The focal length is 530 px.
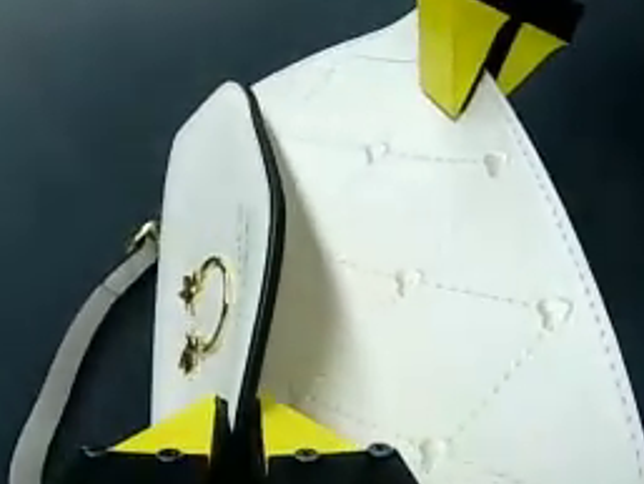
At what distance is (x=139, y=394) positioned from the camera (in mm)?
222

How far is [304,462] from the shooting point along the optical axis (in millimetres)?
84

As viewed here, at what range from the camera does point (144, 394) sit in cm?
22.1

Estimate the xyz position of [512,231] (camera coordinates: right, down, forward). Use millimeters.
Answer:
(50, -2, 132)

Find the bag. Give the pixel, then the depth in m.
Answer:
(437,377), 0.125 m

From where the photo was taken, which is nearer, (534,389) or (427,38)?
(534,389)

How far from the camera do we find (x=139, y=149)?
0.298 m

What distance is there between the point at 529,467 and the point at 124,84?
33.3 cm

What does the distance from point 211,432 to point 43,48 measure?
0.440 m

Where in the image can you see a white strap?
(48, 394)

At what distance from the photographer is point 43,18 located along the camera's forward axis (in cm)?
44.6

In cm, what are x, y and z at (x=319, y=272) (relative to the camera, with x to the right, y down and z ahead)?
(-0.1, 0.9, 15.5)

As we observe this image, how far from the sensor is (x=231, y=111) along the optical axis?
0.188 m

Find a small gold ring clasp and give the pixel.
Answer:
(206,312)

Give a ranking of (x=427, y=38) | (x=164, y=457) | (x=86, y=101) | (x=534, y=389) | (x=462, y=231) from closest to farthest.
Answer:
(x=164, y=457) → (x=534, y=389) → (x=462, y=231) → (x=427, y=38) → (x=86, y=101)

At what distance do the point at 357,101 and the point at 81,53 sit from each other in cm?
30.5

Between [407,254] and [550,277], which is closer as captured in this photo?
[550,277]

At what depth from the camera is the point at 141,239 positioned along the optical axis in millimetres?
254

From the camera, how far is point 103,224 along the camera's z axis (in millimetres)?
278

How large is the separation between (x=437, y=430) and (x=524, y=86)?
6.94 inches
